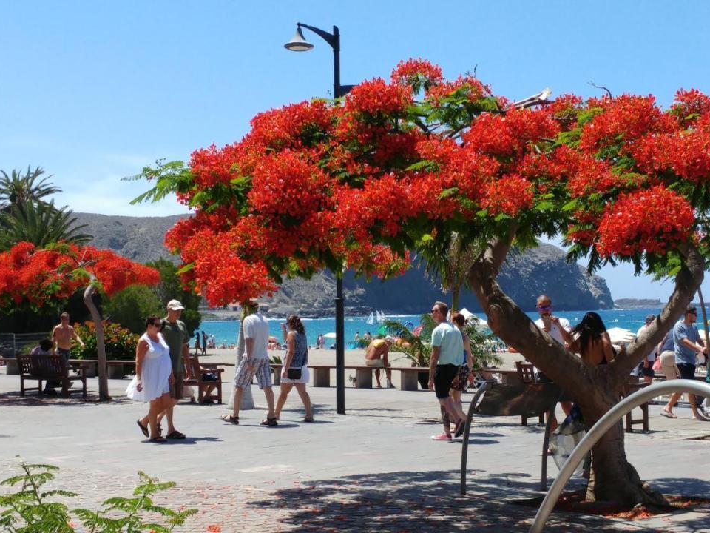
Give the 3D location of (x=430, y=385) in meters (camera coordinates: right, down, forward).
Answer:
(1.63, 2.55, 21.64)

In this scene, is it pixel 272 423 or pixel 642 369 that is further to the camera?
pixel 642 369

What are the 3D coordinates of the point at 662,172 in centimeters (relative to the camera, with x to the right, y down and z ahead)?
(228, -69, 741)

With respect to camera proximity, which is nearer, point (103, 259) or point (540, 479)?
point (540, 479)

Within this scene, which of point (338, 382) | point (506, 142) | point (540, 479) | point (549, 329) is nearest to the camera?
point (506, 142)

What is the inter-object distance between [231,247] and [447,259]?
30.8 feet

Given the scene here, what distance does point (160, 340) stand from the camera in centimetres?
1339

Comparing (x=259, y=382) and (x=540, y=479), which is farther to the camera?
(x=259, y=382)

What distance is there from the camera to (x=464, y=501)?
8.33 meters

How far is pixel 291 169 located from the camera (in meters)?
7.37

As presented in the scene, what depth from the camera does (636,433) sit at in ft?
43.6

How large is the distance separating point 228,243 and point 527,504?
3.25 m

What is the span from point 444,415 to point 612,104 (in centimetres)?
564

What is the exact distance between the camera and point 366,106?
8190 mm

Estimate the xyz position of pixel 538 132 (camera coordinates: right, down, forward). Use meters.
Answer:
(1.52, -1.10, 8.28)

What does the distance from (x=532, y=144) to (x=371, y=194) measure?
174cm

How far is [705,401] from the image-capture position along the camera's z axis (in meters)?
15.3

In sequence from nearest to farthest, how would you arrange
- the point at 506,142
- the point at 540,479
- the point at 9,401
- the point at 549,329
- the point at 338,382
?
the point at 506,142 → the point at 540,479 → the point at 549,329 → the point at 338,382 → the point at 9,401

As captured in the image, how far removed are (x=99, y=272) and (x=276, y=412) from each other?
7.14 meters

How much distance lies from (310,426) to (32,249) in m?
10.1

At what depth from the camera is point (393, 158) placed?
832cm

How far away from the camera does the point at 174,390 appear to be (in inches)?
541

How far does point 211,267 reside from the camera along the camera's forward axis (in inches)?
291
